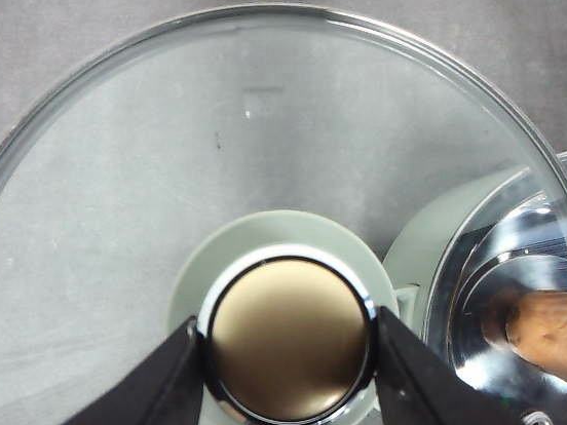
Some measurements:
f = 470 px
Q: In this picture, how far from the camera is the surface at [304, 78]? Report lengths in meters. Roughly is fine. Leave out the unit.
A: 0.41
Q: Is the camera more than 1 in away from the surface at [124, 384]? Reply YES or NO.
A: YES
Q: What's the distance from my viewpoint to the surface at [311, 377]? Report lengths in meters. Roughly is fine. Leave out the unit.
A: 0.11
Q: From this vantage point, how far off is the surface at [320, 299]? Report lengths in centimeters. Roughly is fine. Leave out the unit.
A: 11
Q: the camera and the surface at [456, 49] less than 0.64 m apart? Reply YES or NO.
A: YES
